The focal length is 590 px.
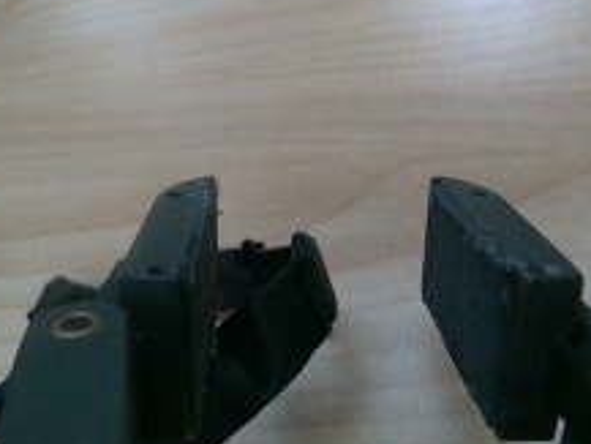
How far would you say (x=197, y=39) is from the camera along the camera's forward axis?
195 mm

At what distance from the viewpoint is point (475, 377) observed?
0.276 ft

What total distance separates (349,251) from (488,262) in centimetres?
6.6

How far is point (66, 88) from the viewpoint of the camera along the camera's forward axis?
0.649ft

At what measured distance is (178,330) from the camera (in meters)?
0.07

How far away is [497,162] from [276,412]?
0.259 ft

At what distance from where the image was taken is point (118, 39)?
0.20m

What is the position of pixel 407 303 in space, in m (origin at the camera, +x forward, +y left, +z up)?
(0.134, -0.025, -0.018)

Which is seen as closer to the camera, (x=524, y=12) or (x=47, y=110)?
(x=524, y=12)

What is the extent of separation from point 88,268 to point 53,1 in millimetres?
128

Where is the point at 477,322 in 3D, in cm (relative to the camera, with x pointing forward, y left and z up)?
(8.3, -2.5, -1.4)

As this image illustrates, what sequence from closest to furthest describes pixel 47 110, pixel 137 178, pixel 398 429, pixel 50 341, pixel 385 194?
pixel 50 341 → pixel 398 429 → pixel 385 194 → pixel 137 178 → pixel 47 110

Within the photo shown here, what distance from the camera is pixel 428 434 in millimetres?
120

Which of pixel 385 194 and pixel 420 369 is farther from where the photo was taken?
pixel 385 194

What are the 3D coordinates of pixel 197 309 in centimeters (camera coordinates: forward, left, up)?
(7.5, 1.2, -1.1)

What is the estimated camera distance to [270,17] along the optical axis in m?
0.19

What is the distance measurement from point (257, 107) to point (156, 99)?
35 mm

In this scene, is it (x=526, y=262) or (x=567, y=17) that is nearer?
(x=526, y=262)

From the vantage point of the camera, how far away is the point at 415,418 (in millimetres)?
122

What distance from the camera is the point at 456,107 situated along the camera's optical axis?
0.16 meters

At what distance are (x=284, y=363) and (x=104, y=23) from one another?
0.546 feet

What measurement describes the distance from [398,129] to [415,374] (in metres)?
0.07

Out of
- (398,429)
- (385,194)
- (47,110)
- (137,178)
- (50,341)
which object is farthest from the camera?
(47,110)
